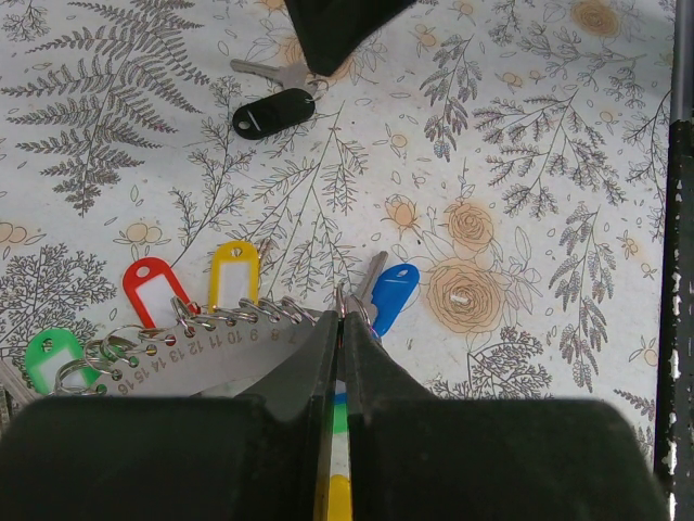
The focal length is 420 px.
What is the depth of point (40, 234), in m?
0.194
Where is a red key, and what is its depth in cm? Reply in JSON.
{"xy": [152, 291], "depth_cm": 19.1}
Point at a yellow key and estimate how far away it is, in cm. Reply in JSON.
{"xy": [234, 271], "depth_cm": 20.0}
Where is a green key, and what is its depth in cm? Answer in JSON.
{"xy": [49, 358], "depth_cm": 17.4}
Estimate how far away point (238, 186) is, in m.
0.219
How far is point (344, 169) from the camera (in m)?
0.232
